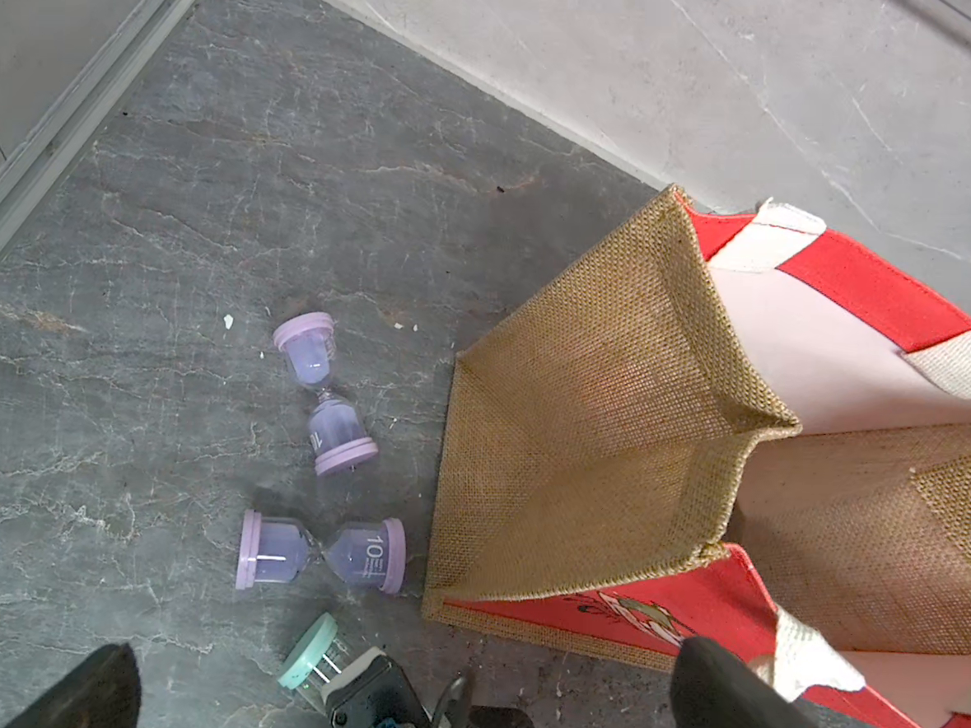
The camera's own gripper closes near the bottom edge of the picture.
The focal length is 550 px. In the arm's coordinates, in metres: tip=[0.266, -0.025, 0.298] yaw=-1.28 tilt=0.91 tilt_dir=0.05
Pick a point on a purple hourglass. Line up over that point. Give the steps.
Purple hourglass: at (330, 405)
Where the gripper would land: (274, 639)
Error right in the picture ≈ 0.024 m
Error up in the picture ≈ 0.138 m
Picture right, in the arm's axes = (cos(yaw), sin(yaw)) = (cos(-1.28), sin(-1.28)) = (0.287, -0.958)
Picture up, in the arm's axes = (-sin(yaw), cos(yaw)) = (0.958, 0.287)
Move = error right × picture right + error up × picture up = 0.024 × (0.287, -0.958) + 0.138 × (0.958, 0.287) = (0.139, 0.017) m
New position = tip + move = (0.266, -0.025) + (0.139, 0.017) = (0.405, -0.008) m
Length of the move = √(0.139² + 0.017²) = 0.140 m
Lined up before the move (within 0.02 m)? 0.140 ≥ 0.02, so no
